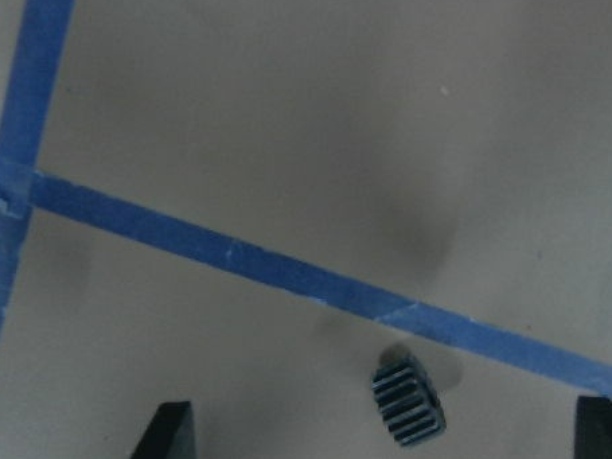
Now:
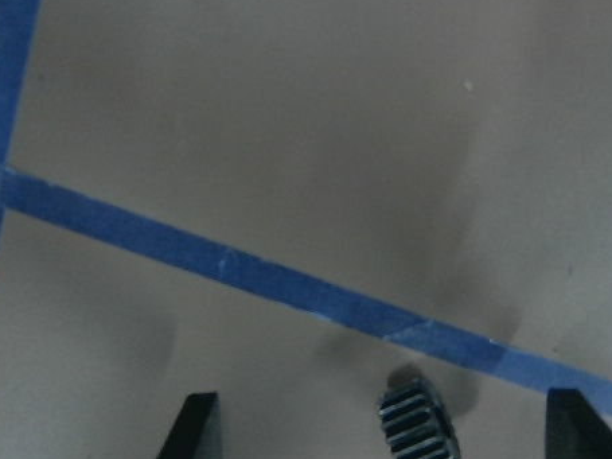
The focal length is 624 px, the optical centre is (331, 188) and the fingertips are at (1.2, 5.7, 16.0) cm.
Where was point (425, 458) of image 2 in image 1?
[414, 424]
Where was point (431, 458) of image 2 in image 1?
[419, 424]
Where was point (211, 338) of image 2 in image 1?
[219, 323]
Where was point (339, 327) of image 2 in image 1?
[334, 310]
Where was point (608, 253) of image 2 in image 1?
[572, 238]
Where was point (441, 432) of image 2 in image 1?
[428, 402]
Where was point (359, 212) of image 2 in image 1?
[352, 206]
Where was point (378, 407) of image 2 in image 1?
[371, 381]
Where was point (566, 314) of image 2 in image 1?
[538, 294]
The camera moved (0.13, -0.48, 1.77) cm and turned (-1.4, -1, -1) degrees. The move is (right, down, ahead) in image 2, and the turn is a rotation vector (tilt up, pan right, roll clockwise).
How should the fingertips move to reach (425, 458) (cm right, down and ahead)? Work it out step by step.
In image 1: (414, 424)
Lens distortion: small
Corrected for the turn = (414, 424) rotated by (1.4, 1, 1) degrees = (420, 409)
Shift in y = 409 − 458 = -49 px
Pixels from centre = 409 − 188 = 221 px
Depth = (focal length × move down − pixels from centre × move ahead) ÷ shift = (624 × (-0.48) − 221 × 1.77) ÷ (-49) = (-299.52 − 391.17) ÷ (-49) = -690.69 ÷ (-49) = 14.1 cm
Right of the camera = (x − centre x) × depth ÷ focal length = (425 − 331) × 14.1 ÷ 624 = 2.1 cm
Down from the camera = (y − centre y) × depth ÷ focal length = (458 − 188) × 14.1 ÷ 624 = 6.1 cm
Offset = (right, down, depth) − fingertips = (2.1, 6.1, 14.1) − (1.2, 5.7, 16.0) = (0.9, 0.4, -1.9) cm
Between the fingers? yes
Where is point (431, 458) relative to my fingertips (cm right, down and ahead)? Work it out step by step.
In image 1: (419, 424)
Lens distortion: small
Corrected for the turn = (419, 424) rotated by (1.4, 1, 1) degrees = (425, 409)
Shift in y = 409 − 458 = -49 px
Pixels from centre = 409 − 188 = 221 px
Depth = (focal length × move down − pixels from centre × move ahead) ÷ shift = (624 × (-0.48) − 221 × 1.77) ÷ (-49) = (-299.52 − 391.17) ÷ (-49) = -690.69 ÷ (-49) = 14.1 cm
Right of the camera = (x − centre x) × depth ÷ focal length = (431 − 331) × 14.1 ÷ 624 = 2.3 cm
Down from the camera = (y − centre y) × depth ÷ focal length = (458 − 188) × 14.1 ÷ 624 = 6.1 cm
Offset = (right, down, depth) − fingertips = (2.3, 6.1, 14.1) − (1.2, 5.7, 16.0) = (1.1, 0.4, -1.9) cm
Between the fingers? yes
